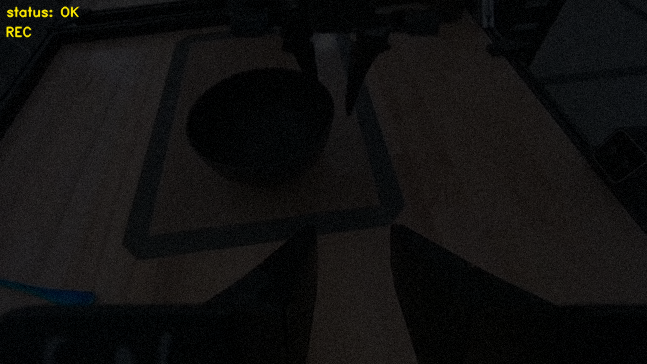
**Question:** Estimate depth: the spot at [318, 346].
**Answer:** 270 mm

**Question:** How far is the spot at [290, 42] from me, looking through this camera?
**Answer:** 288 mm

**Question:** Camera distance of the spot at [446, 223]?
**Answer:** 330 mm

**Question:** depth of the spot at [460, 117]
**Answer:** 419 mm

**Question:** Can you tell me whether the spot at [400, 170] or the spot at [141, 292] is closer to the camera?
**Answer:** the spot at [141, 292]

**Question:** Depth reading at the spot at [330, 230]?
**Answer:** 333 mm

